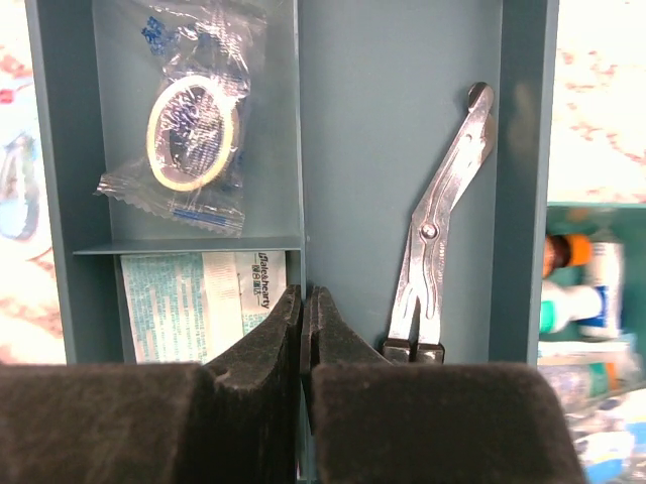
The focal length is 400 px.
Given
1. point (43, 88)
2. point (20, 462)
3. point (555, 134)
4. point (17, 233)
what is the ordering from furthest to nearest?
point (555, 134) → point (17, 233) → point (43, 88) → point (20, 462)

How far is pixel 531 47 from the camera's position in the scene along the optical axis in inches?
5.11

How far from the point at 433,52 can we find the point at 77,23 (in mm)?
118

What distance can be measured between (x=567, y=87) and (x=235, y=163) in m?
0.39

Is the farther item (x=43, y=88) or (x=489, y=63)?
(x=489, y=63)

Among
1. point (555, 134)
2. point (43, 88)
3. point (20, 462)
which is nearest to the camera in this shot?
point (20, 462)

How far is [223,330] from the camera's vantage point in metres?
0.15

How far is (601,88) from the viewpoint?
388 millimetres

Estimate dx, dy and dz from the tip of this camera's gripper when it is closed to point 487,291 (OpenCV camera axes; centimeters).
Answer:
(7.0, 0.1, 0.6)

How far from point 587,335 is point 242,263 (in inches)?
13.36

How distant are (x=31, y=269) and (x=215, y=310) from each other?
0.31 meters

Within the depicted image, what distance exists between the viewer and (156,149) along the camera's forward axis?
0.411ft

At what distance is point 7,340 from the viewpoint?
0.35 metres

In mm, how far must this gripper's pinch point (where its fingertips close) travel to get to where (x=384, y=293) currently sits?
29

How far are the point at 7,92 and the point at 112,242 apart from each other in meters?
0.34

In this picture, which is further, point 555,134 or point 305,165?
point 555,134

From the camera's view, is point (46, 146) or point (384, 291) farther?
point (384, 291)

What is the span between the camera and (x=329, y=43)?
13.4cm

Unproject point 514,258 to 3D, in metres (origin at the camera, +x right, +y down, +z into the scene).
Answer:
(0.068, 0.005, 0.143)

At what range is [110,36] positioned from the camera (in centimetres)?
13.2

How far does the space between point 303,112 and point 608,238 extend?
33.3 centimetres

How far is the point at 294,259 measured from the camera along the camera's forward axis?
5.64 inches

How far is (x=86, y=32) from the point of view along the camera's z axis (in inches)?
5.07

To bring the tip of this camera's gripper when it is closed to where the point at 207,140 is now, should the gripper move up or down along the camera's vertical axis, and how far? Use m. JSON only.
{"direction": "up", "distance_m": 0.052}

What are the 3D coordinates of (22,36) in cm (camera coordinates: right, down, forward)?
(-28.4, -19.5, 37.0)

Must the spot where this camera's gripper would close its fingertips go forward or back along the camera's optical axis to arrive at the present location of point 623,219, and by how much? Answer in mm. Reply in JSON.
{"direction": "forward", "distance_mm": 143}

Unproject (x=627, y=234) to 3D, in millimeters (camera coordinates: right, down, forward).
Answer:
(260, -8, 337)
